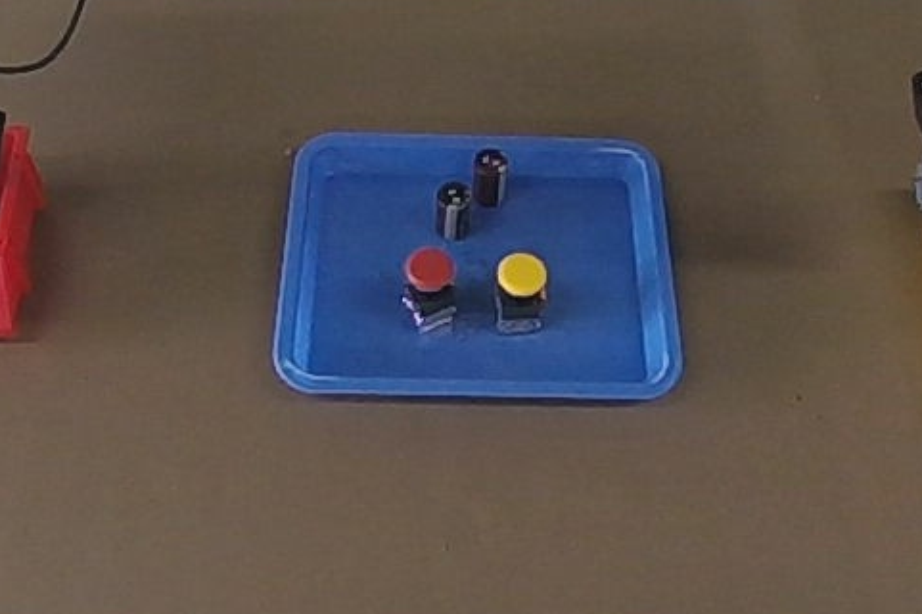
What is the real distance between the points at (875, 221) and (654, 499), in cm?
34.9
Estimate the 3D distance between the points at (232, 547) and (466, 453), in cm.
19.5
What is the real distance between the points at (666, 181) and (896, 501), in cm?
33.7
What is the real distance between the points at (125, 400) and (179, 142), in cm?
26.7
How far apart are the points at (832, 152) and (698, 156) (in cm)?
12.7
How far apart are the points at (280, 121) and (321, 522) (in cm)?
40.5
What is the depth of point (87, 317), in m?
1.002
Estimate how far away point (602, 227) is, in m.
1.069
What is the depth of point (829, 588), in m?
0.880
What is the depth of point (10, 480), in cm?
91.8
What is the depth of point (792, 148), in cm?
112.0
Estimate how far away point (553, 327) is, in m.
1.003
